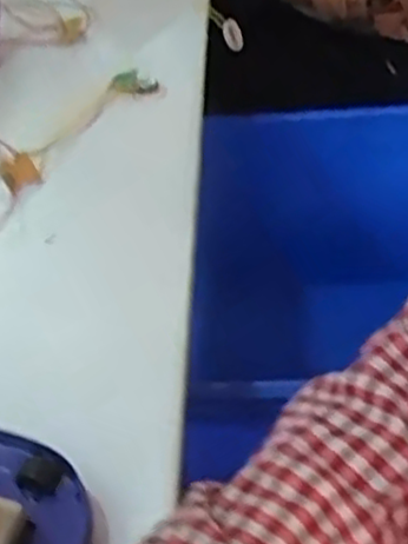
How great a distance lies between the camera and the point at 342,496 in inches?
12.33

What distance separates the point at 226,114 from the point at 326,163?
0.144 metres

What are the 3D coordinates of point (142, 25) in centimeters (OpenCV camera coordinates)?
(-5.8, -21.7, 78.0)

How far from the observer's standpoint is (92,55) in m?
0.749

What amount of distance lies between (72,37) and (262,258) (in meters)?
0.311

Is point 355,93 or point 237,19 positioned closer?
point 237,19

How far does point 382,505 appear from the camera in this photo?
12.38 inches

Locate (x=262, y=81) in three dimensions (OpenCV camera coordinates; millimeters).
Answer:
(55, -181, 848)

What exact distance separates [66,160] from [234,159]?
0.276 meters

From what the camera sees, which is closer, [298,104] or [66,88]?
[66,88]

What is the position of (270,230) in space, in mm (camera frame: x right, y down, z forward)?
(71, -42, 914)

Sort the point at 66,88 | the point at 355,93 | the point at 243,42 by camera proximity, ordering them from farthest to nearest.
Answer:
the point at 355,93
the point at 243,42
the point at 66,88

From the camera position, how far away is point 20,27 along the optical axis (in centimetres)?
74.5

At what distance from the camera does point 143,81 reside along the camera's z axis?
685mm

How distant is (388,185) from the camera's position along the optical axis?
0.953 meters

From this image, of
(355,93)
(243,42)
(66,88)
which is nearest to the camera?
(66,88)

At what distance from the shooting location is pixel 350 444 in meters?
0.330

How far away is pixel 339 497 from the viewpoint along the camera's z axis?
313mm

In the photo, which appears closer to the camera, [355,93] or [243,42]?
[243,42]

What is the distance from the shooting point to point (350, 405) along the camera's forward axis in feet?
1.143

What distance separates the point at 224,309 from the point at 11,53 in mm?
348

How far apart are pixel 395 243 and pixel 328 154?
14.0 cm

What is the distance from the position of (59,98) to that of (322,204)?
0.336 meters
